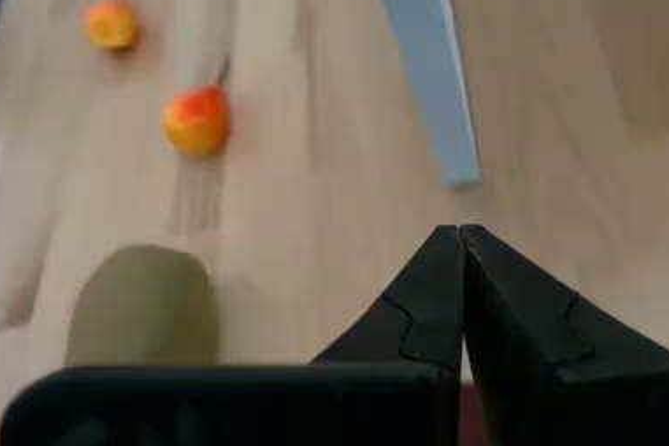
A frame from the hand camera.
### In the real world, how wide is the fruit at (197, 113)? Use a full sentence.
Width-wise, the fruit at (197, 113) comes in at 3.0 cm.

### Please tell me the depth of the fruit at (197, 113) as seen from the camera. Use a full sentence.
The depth of the fruit at (197, 113) is 27.1 cm.

